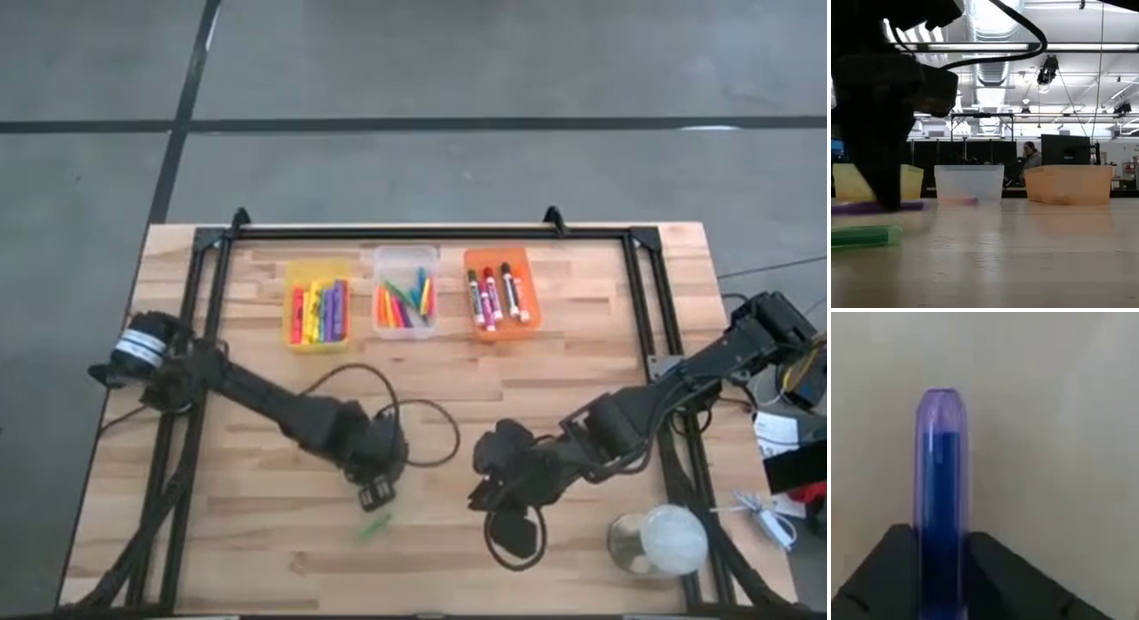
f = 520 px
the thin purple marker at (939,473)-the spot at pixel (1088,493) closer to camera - The thin purple marker at (939,473).
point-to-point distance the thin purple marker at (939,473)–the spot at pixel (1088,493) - 4.1 centimeters.
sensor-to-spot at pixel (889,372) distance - 11.1 centimeters.
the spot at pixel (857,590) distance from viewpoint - 7.5 centimeters.
